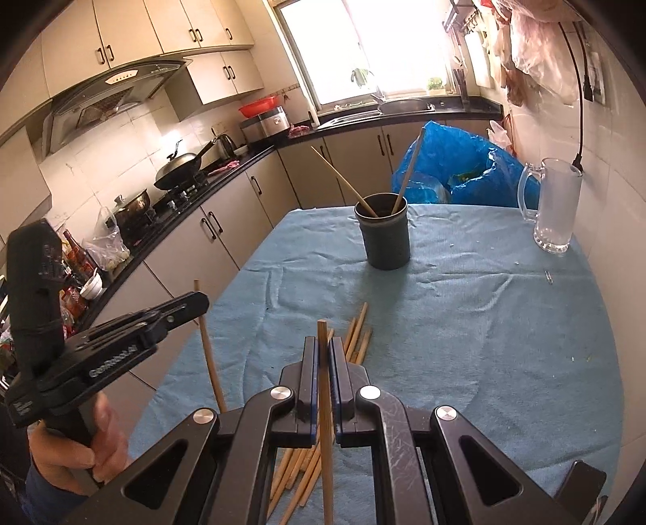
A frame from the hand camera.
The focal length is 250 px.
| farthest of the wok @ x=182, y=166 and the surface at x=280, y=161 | surface at x=280, y=161 |
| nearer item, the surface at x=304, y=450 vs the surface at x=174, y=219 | surface at x=304, y=450 |
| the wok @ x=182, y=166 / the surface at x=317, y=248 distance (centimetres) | 106.7 |
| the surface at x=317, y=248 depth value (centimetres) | 49.3 |
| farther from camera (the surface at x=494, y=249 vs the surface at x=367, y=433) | surface at x=494, y=249 |
